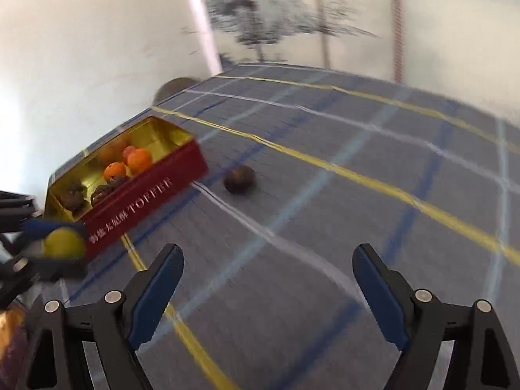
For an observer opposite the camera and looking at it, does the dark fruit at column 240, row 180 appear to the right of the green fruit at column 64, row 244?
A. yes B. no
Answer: B.
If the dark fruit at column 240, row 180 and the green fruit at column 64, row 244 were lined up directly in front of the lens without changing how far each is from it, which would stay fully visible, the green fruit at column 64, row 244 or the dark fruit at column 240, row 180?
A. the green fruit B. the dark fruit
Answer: A.
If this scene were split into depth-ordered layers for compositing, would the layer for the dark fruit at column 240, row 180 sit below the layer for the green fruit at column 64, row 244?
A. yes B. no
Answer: A.
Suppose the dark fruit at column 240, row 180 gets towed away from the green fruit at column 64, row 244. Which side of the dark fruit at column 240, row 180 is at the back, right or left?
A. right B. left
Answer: B.
